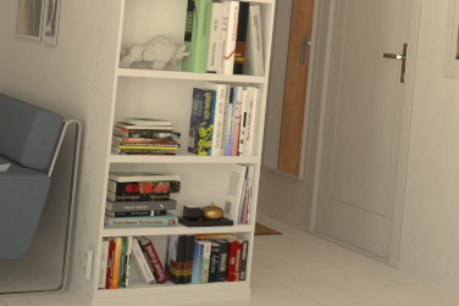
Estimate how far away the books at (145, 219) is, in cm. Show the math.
Edge pixels: (105, 219), (178, 219)
Physical size ≈ 31.2 cm
Apparent size = 178 - 105 = 73 px
Focal length ≈ 1080 px
Distance from the camera = focal length · physical size / apparent size = 1080 · 31.2 / 73 = 461.6 cm
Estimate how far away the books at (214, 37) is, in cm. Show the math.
Edge pixels: (219, 1), (212, 73)
Physical size ≈ 31.7 cm
Apparent size = √((219 - 212)² + (73 - 1)²) = 72 px
Distance from the camera = focal length · physical size / apparent size = 1080 · 31.7 / 72 = 475.5 cm
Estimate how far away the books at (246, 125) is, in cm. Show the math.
Edge pixels: (249, 87), (245, 155)
Physical size ≈ 30.8 cm
Apparent size = √((249 - 245)² + (155 - 87)²) = 68 px
Distance from the camera = focal length · physical size / apparent size = 1080 · 30.8 / 68 = 489.2 cm
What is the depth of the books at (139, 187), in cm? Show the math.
Edge pixels: (107, 186), (180, 187)
Physical size ≈ 30.8 cm
Apparent size = √((180 - 107)² + (187 - 186)²) = 73 px
Distance from the camera = focal length · physical size / apparent size = 1080 · 30.8 / 73 = 455.7 cm
